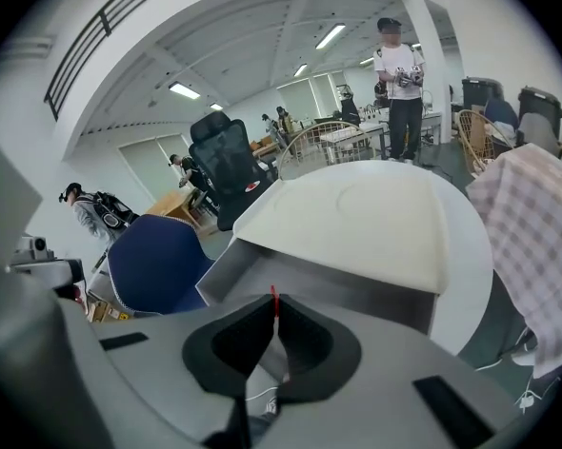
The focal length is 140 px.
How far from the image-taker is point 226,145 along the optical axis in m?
1.073

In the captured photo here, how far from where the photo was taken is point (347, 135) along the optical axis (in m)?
1.357

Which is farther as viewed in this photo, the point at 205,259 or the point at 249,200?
the point at 249,200

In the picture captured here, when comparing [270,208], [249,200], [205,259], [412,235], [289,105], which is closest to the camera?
[412,235]

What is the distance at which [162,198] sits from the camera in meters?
2.740

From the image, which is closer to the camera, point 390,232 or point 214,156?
point 390,232

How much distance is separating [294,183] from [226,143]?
1.126 m

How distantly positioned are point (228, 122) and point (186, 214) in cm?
222.3

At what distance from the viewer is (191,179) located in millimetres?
2586

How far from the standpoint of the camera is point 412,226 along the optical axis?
0.098 metres

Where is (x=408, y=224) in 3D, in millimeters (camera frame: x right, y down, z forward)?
(111, 0, 102)

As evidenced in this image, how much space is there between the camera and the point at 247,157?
1139mm

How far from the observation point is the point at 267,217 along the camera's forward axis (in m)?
0.204

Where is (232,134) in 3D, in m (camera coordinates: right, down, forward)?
(-0.397, -0.748, 1.048)

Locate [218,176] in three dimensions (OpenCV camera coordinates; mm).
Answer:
(-546, -424, 1169)

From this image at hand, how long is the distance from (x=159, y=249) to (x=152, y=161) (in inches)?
161.15

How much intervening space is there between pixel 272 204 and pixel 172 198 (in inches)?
157.40

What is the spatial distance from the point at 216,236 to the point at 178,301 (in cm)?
196.5

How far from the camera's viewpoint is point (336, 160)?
61.54 inches

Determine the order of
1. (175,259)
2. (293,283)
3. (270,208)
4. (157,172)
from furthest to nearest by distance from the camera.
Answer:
(157,172) > (175,259) > (270,208) > (293,283)

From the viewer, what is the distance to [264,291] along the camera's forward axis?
0.191 metres

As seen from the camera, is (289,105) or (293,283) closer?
(293,283)

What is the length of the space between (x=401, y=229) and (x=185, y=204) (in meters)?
3.196
